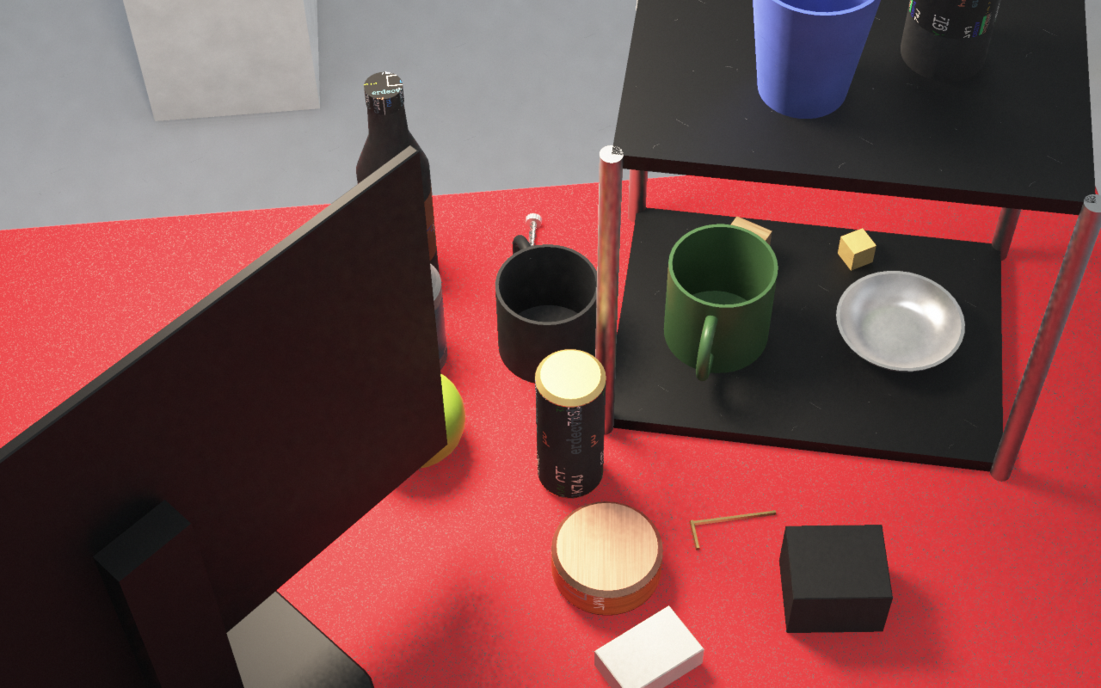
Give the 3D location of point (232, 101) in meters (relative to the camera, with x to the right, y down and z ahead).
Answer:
(-0.532, -0.406, 2.929)

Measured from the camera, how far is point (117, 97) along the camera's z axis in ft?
9.805

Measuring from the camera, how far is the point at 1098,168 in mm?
2871

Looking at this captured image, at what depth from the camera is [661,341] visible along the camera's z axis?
4.841 ft

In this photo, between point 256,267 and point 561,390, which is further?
point 561,390

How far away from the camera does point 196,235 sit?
5.150ft

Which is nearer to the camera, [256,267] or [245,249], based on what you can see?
[256,267]

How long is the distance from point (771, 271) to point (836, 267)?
0.386 feet

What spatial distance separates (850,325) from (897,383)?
6.5 centimetres

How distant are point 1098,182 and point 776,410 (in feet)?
5.309

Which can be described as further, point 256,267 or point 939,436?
point 939,436

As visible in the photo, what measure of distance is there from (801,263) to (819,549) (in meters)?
0.315

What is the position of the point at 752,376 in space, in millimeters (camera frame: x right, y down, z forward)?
(167, 27, 1453)

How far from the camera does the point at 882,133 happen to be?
1.193 m

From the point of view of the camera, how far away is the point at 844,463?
1.415m

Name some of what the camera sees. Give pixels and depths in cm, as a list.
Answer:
- can (606, 558): 132.3 cm
- block (857, 248): 150.7 cm

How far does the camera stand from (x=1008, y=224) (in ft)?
4.941

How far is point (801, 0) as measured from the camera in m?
1.202
